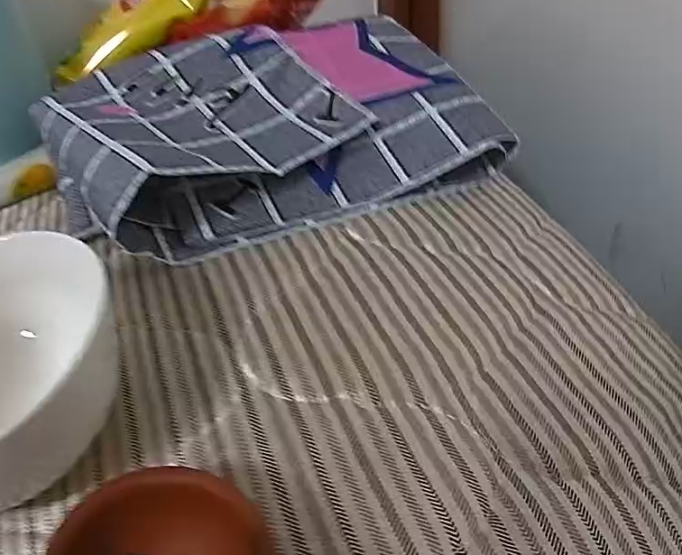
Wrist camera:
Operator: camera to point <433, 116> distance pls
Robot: 33.1 centimetres
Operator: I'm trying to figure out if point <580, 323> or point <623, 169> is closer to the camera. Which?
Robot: Point <580, 323>
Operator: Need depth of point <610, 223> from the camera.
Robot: 41.9 centimetres
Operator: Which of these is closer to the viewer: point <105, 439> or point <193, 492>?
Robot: Point <193, 492>
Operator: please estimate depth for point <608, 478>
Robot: 18.2 centimetres
